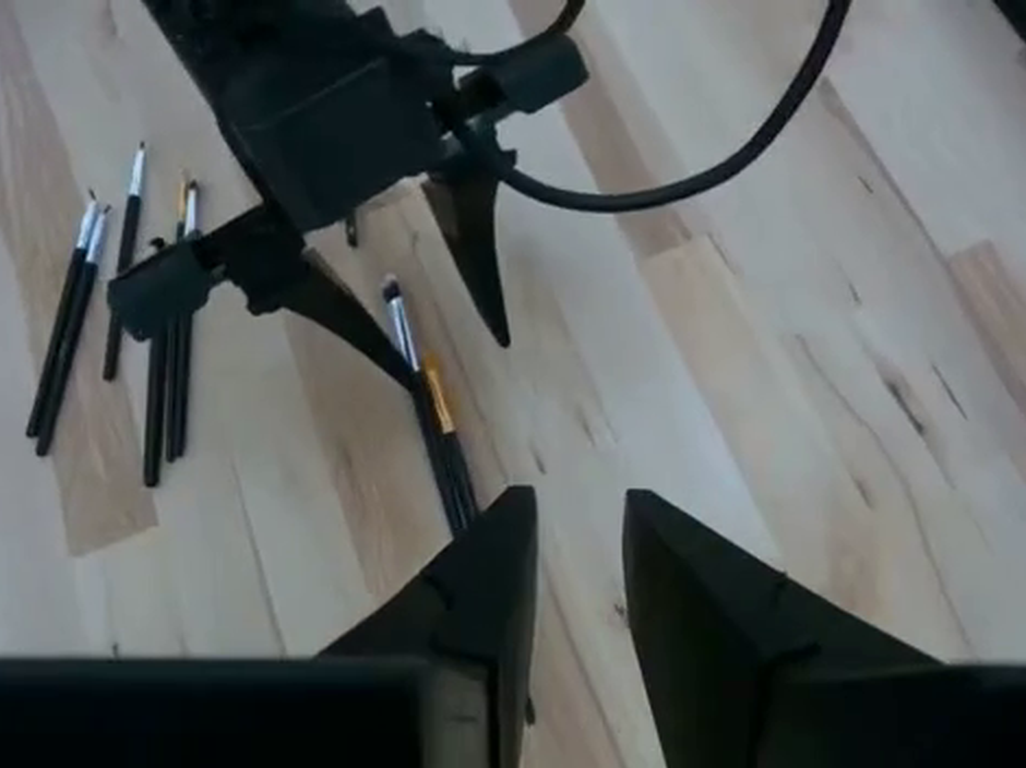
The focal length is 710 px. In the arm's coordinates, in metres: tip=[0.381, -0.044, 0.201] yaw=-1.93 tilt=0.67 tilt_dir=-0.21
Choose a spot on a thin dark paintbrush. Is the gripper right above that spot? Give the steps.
Thin dark paintbrush: at (92, 208)
Spot straight below the gripper: (593, 580)
Gap right in the picture ≈ -0.268 m
Gap up in the picture ≈ 0.198 m
Picture right, in the arm's axes = (cos(yaw), sin(yaw)) = (cos(-1.93), sin(-1.93)) = (-0.352, -0.936)
Picture up, in the arm's axes = (-sin(yaw), cos(yaw)) = (0.936, -0.352)
Move = gap right × picture right + gap up × picture up = -0.268 × (-0.352, -0.936) + 0.198 × (0.936, -0.352) = (0.280, 0.181) m
New position = tip + move = (0.381, -0.044) + (0.280, 0.181) = (0.661, 0.137) m
Length of the move = √(0.280² + 0.181²) = 0.333 m
Lined up (within 0.02 m)? 0.333 ≥ 0.02, so no
